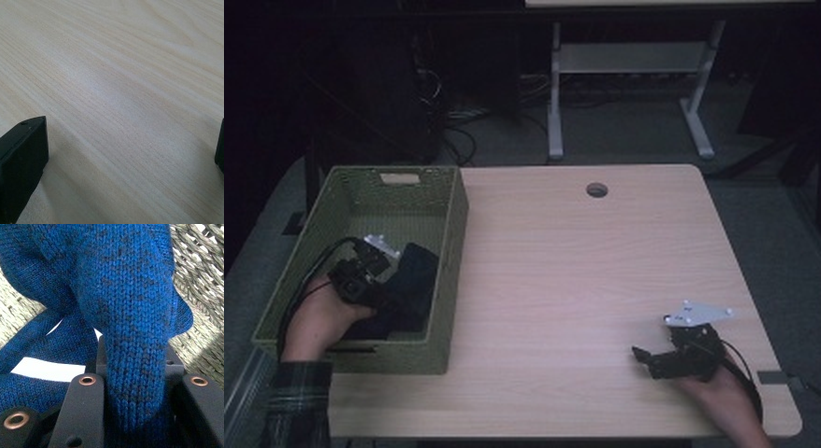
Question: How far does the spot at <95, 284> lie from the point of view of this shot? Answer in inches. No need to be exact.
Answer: 3in.

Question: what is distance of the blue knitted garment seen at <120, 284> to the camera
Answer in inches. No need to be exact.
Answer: 3in.

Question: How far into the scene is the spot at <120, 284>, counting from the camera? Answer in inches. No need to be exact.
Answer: 3in.

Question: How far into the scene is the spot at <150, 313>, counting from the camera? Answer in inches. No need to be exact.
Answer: 3in.

